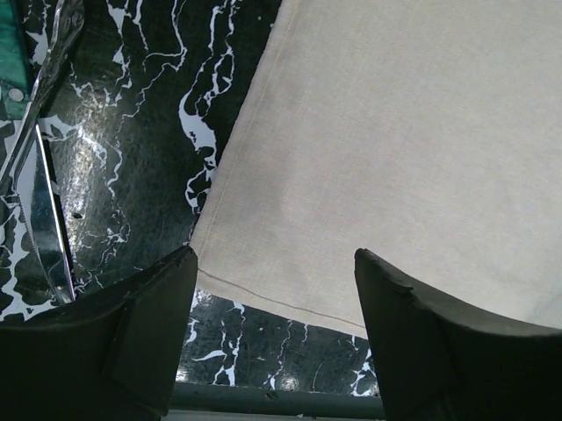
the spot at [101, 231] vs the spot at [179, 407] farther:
spot at [179, 407]
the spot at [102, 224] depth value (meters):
0.203
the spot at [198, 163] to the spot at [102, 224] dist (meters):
0.067
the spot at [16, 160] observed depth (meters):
0.181
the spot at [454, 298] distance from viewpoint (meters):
0.094
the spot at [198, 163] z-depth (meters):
0.209
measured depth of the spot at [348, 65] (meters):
0.218
